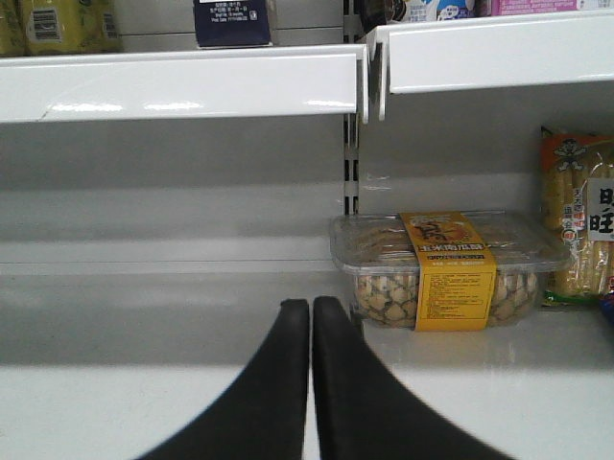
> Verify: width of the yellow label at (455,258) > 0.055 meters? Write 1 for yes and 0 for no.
1
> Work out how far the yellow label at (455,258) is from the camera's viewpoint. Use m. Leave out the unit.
0.475
